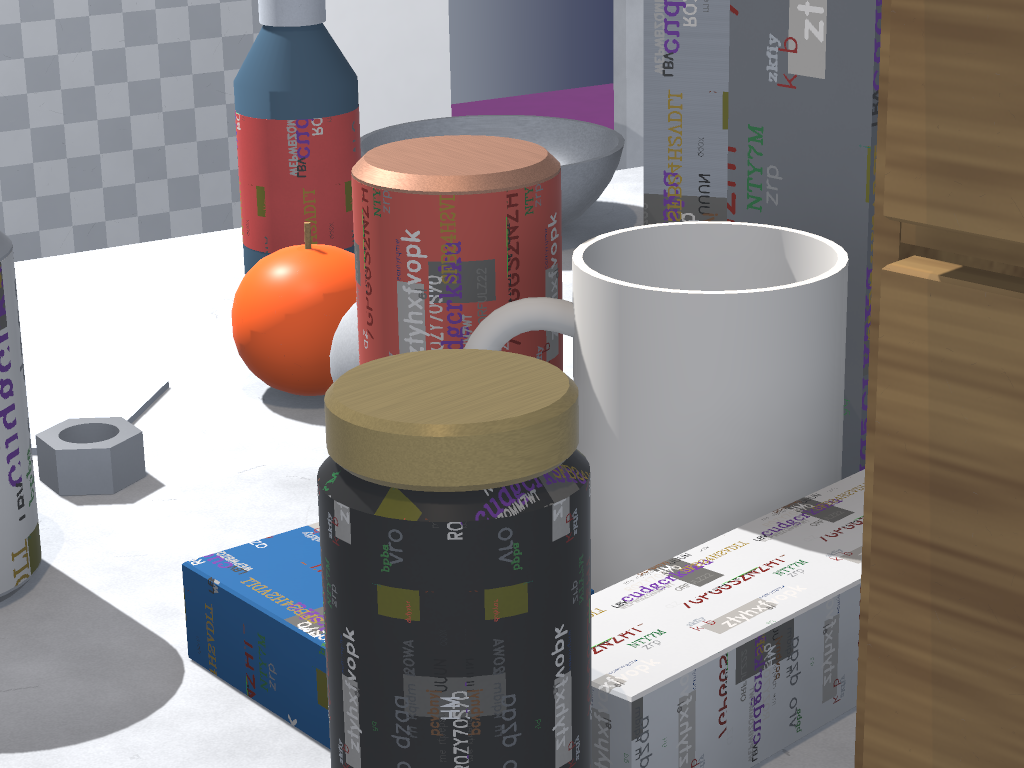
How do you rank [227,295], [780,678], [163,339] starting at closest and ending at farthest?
[780,678]
[163,339]
[227,295]

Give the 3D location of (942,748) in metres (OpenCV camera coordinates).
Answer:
(0.098, 0.083, 0.498)

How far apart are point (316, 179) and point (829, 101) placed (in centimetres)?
35.3

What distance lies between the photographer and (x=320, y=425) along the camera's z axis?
0.814 metres

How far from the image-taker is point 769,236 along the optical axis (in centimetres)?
68.1

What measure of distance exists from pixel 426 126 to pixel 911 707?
0.663 meters

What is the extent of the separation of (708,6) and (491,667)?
23.19 inches

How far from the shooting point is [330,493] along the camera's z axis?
470 millimetres

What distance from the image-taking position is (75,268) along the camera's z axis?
1028mm

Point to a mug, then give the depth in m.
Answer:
(696, 379), 0.621 m

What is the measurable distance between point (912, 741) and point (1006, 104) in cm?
15.1

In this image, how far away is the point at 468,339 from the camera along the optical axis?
674 mm

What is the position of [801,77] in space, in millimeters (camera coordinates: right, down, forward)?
(91, -96, 684)

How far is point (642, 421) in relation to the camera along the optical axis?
631mm

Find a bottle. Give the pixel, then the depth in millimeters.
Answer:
(295, 133), 970 millimeters

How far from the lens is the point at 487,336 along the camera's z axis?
25.76 inches

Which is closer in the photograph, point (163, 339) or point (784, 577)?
point (784, 577)

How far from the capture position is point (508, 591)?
0.463 meters

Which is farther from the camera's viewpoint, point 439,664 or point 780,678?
point 780,678
